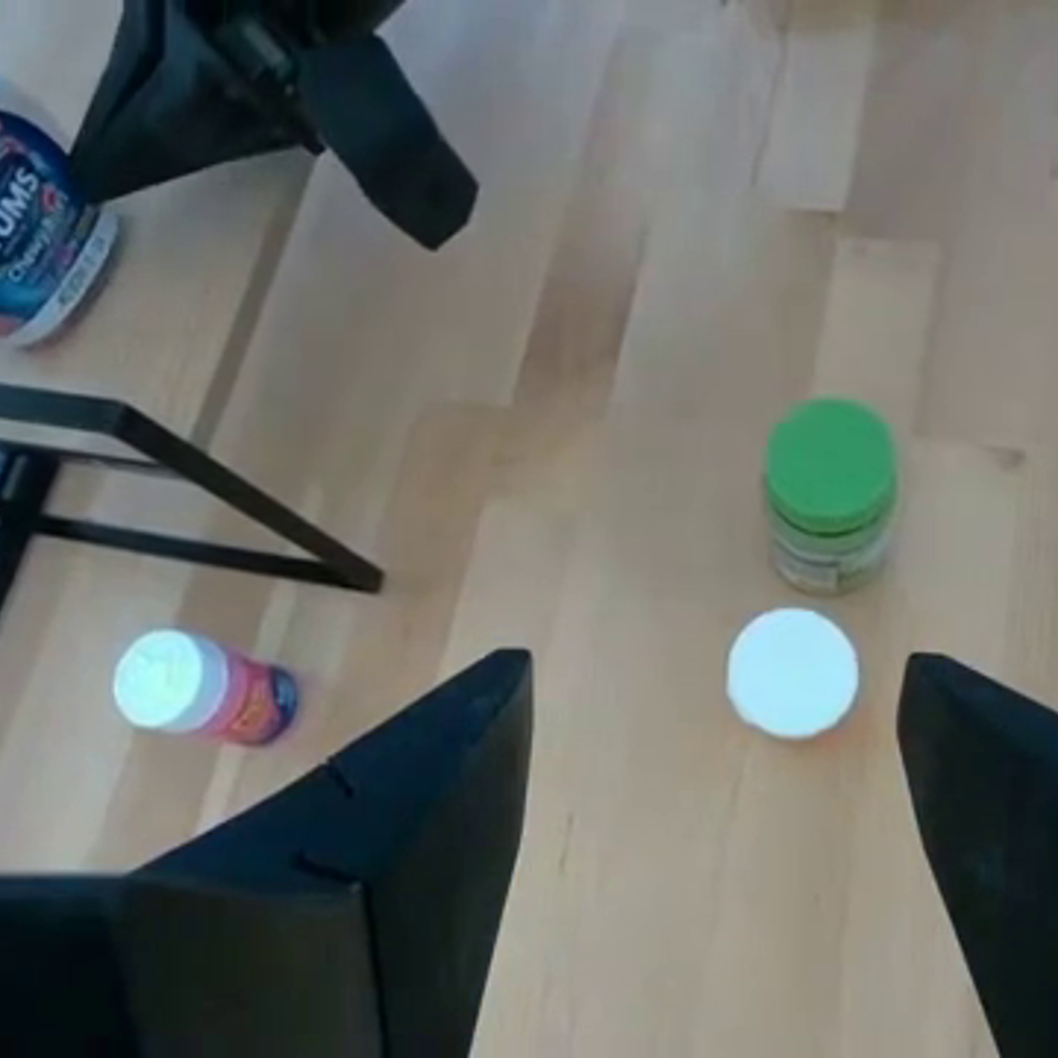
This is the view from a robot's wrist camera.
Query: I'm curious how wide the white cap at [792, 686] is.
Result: 4.4 cm
